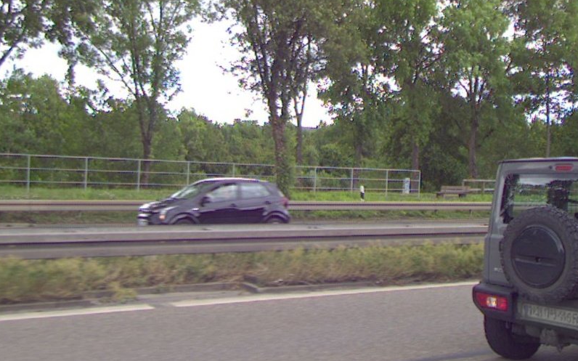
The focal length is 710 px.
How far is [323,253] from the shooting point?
10.6 metres

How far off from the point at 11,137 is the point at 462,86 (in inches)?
1092

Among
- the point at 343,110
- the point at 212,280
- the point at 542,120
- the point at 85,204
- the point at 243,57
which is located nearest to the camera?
the point at 212,280

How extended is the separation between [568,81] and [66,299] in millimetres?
42568

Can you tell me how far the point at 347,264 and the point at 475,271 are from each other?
603 centimetres

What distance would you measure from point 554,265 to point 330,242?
697 centimetres

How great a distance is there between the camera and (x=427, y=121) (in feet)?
132

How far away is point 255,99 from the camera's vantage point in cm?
2808

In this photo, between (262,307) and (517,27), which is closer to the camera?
(262,307)

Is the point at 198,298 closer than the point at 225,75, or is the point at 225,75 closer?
the point at 198,298

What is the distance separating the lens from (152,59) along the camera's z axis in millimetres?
33028

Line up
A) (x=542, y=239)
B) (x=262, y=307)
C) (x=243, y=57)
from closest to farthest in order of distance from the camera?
1. (x=542, y=239)
2. (x=262, y=307)
3. (x=243, y=57)

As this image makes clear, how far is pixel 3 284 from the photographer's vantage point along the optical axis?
25.8 ft

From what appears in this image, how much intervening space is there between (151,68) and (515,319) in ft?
98.4

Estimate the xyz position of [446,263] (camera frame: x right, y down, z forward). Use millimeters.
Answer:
(1002, 506, 4594)

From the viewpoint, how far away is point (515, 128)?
5265 cm

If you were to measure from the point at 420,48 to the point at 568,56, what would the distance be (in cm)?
860

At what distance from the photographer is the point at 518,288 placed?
4500 mm

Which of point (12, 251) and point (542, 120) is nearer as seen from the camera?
point (12, 251)

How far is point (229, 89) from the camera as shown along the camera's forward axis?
1102 inches

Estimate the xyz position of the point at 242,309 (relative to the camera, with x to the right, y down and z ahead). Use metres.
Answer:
(-0.52, 1.38, 7.99)

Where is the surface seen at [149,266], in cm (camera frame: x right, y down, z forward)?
(-189, 111, 956)

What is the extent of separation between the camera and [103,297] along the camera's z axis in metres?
8.35
